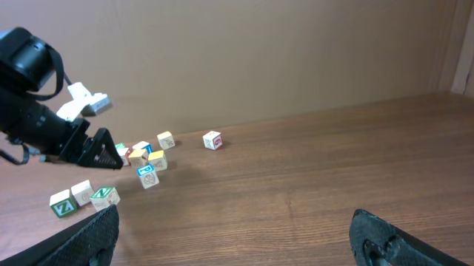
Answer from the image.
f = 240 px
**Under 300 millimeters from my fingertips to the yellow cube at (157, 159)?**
nope

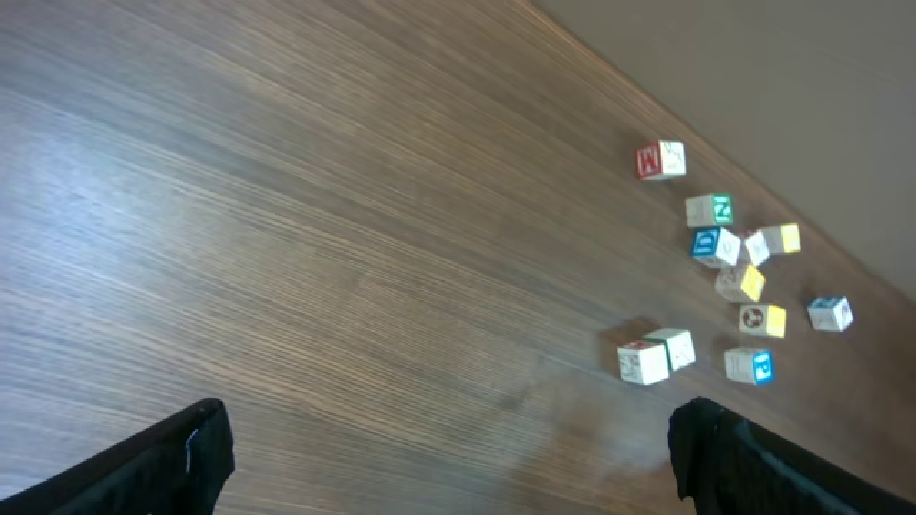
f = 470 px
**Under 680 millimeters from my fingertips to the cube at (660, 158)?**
yep

